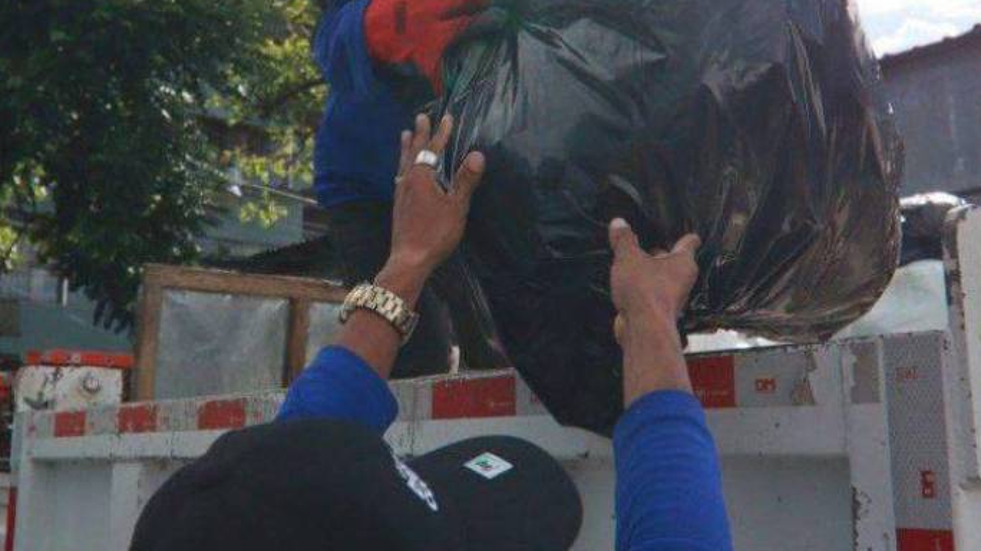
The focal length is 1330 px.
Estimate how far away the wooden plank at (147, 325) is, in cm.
373.8
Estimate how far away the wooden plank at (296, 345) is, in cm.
389.3
